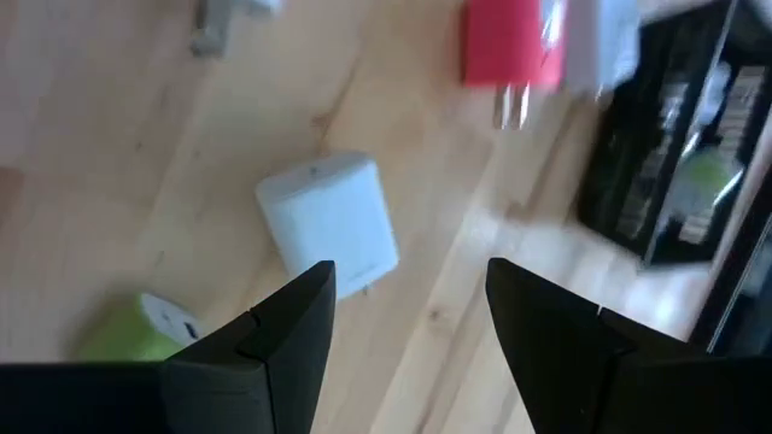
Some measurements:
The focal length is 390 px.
Scanning this photo from bottom to top, which of the white adapter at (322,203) or the red charger do you reach last?
Answer:
The red charger
If a robot asked for the item further left, in the camera's view, chose wrongly, which did it take, the red charger or the white adapter?
Answer:
The red charger
If a sheet were pulled sideways across the picture so it covered the red charger before the white adapter, which side would it come from, left or right?
Answer:
Right
In a NumPy image array indexed as img[row, col] with row 0 at the top, is the row index of the red charger larger than that of the white adapter?
Answer:
No
